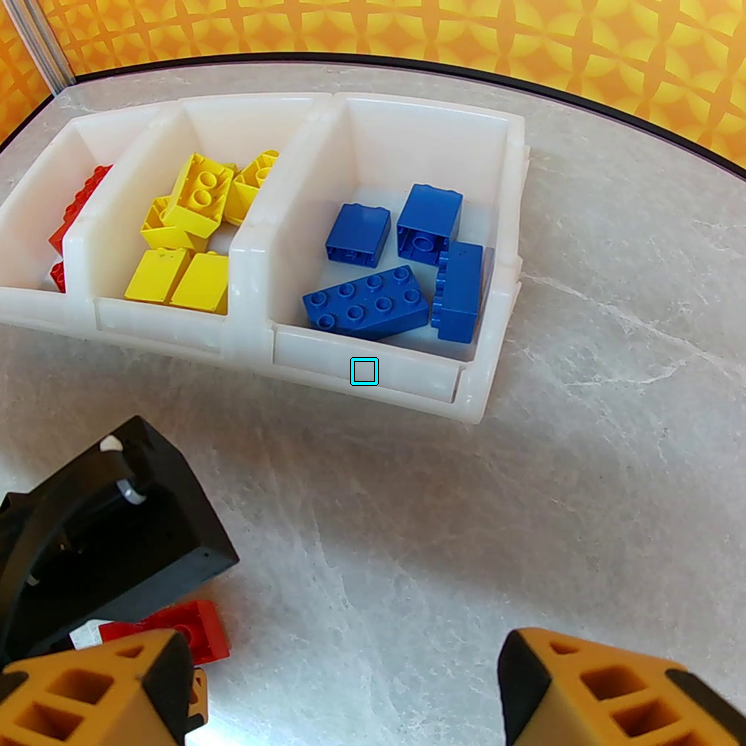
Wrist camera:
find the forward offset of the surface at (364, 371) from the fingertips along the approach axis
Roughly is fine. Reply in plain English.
6 in.
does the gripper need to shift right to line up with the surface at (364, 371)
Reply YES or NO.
YES.
